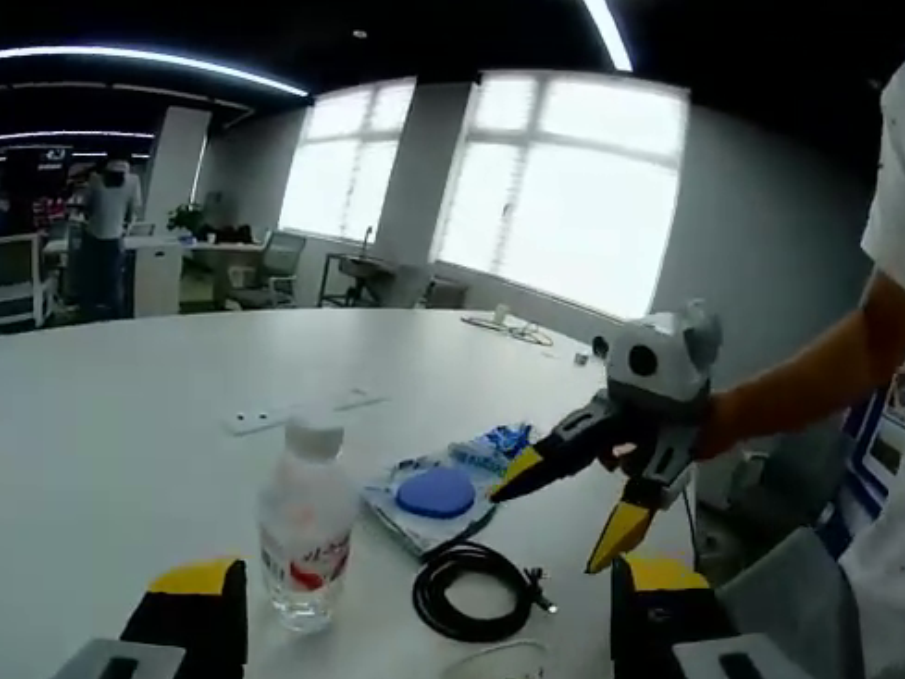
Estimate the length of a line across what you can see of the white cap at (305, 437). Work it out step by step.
Actual size ~ 3.1 cm
Opposite edges: (285, 437), (343, 437)
Size in pixels = 343 - 285 = 58 px
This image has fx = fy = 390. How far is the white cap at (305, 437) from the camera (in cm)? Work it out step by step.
Distance from the camera = focal length * actual size / size in pixels = 390 * 3.1 / 58 = 20.8 cm
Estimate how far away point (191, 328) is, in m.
0.81
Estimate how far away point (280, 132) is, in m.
4.04
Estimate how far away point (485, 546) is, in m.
0.36
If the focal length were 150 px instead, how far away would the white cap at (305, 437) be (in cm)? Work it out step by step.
Distance from the camera = focal length * actual size / size in pixels = 150 * 3.1 / 58 = 8.0 cm
